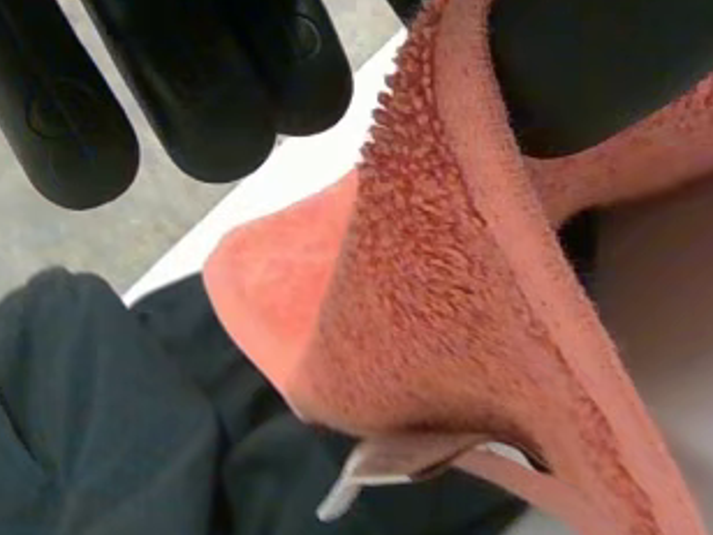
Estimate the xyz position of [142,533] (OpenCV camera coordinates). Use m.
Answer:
(-0.064, 0.078, 0.273)

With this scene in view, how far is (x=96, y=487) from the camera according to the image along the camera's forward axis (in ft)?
1.034

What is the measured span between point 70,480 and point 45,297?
151 mm

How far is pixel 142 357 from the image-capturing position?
373mm

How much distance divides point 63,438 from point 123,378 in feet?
0.114

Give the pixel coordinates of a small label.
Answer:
(390, 455)

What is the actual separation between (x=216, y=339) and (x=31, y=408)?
0.093 meters

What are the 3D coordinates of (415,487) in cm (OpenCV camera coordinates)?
(1.6, 6.1, 26.2)

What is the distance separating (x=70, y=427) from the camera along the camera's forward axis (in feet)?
1.203

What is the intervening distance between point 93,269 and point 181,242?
6.7 cm

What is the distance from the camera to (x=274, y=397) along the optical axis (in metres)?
0.354

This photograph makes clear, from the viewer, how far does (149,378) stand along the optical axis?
1.181ft

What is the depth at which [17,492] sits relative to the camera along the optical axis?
1.184 ft

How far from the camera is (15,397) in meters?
0.422

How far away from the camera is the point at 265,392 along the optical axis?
0.355 metres
